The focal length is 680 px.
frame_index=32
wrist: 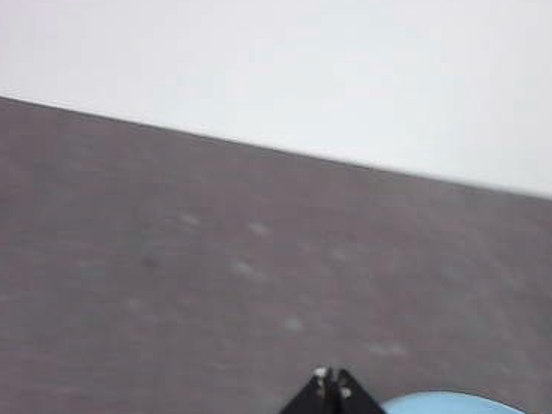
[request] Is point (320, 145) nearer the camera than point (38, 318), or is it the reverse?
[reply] Point (38, 318).
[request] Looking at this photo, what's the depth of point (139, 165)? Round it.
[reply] 71 centimetres.
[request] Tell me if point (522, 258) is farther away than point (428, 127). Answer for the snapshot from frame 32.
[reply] No.
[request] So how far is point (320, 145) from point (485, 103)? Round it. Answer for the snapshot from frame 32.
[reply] 21 centimetres.
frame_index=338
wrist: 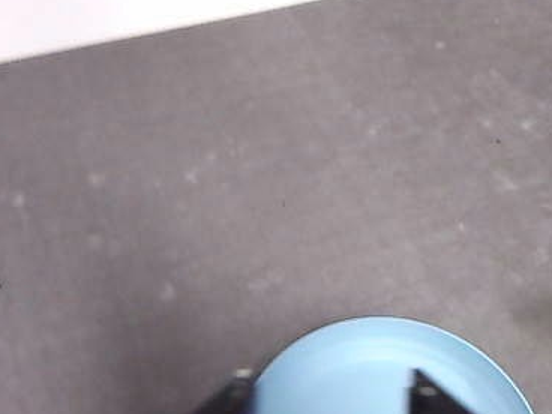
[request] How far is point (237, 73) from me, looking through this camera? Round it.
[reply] 74 centimetres.
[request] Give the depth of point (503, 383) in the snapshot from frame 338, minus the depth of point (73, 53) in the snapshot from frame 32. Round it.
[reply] -30 centimetres.
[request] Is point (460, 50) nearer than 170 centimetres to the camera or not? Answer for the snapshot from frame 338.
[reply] Yes.
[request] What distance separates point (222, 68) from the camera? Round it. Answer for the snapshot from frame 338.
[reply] 74 centimetres.
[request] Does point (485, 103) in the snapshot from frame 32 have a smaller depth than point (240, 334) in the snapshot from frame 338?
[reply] No.
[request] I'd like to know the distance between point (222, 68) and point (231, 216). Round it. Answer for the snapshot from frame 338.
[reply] 21 centimetres.
